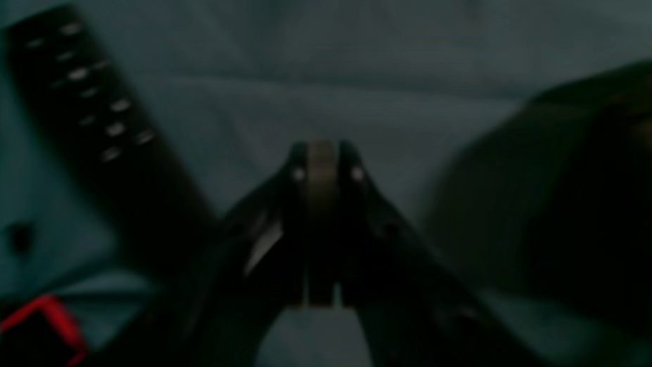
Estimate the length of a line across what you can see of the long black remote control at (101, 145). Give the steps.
Physical size ≈ 4.9 cm
Opposite edges: (66, 169), (147, 114)
Size in pixels = √((147 - 66)² + (169 - 114)²) = 98 px
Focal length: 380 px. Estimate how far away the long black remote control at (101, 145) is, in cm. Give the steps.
Distance = focal length · physical size / size in pixels = 380 · 4.9 / 98 = 19.0 cm
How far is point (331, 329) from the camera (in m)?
0.209
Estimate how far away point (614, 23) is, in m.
0.262
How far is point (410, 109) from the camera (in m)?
0.232
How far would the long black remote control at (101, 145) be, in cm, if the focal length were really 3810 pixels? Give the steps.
Distance = focal length · physical size / size in pixels = 3810 · 4.9 / 98 = 190.5 cm
